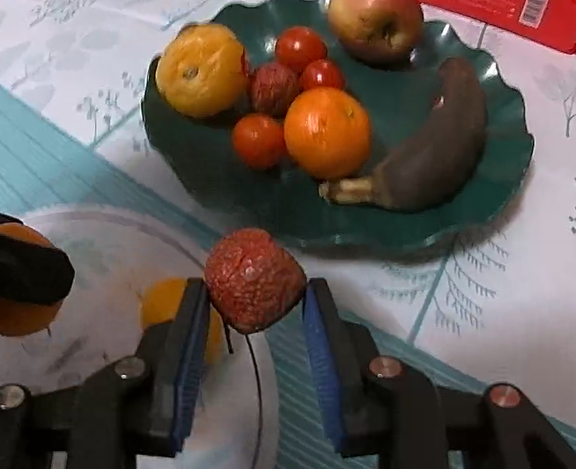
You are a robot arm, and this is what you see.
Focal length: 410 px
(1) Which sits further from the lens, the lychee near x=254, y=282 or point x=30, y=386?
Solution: point x=30, y=386
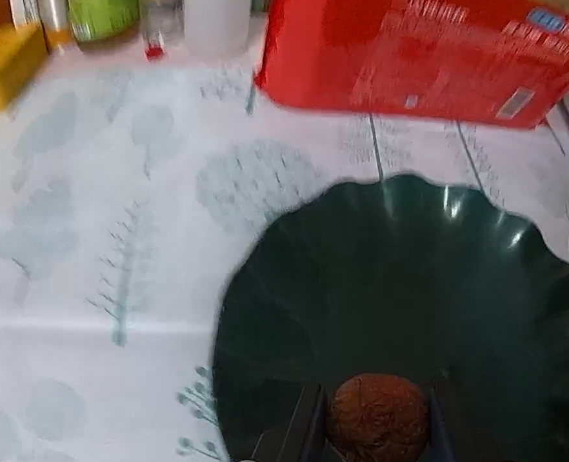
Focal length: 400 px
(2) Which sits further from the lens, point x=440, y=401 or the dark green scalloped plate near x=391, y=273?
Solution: dark green scalloped plate near x=391, y=273
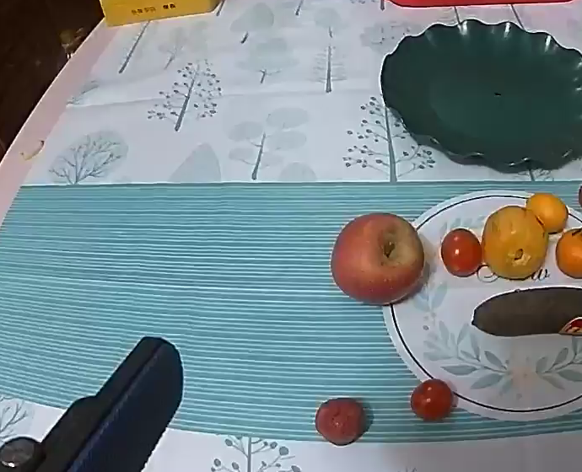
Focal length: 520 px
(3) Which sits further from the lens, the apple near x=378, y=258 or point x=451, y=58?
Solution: point x=451, y=58
